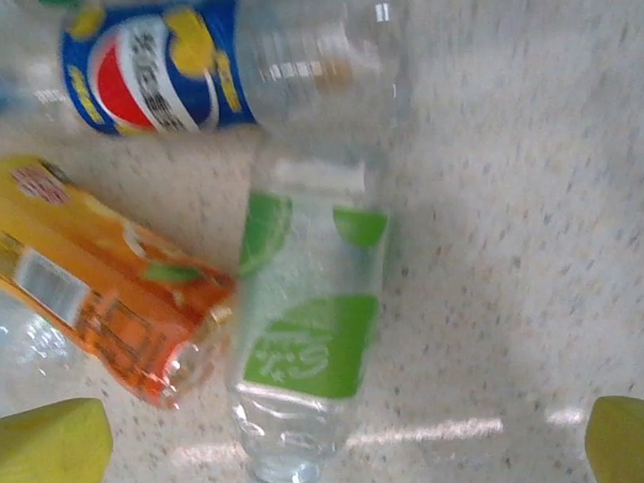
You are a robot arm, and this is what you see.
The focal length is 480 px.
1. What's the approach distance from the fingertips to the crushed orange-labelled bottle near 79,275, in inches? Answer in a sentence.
The fingertips would draw even with the crushed orange-labelled bottle near 79,275 after a forward move of 3.8 inches.
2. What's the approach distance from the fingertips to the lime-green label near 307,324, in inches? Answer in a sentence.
The fingertips would draw even with the lime-green label near 307,324 after a forward move of 3.1 inches.
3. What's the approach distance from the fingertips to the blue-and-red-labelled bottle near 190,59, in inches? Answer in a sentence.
The fingertips would draw even with the blue-and-red-labelled bottle near 190,59 after a forward move of 4.8 inches.
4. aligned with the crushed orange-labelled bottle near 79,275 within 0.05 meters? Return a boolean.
False
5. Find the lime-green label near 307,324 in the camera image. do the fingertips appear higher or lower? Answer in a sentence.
In the camera image, the fingertips appear lower than the lime-green label near 307,324.
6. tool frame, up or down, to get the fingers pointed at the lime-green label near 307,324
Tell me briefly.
You'd move down.
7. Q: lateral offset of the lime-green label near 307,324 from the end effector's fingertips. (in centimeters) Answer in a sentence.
Taken left-right from the claw, the lime-green label near 307,324 is located 1.3 centimeters left.
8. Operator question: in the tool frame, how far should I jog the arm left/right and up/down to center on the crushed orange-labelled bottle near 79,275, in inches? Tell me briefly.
Move the gripper 4.2 inches left and 0.9 inches down.
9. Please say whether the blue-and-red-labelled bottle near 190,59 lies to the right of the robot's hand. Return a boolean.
False
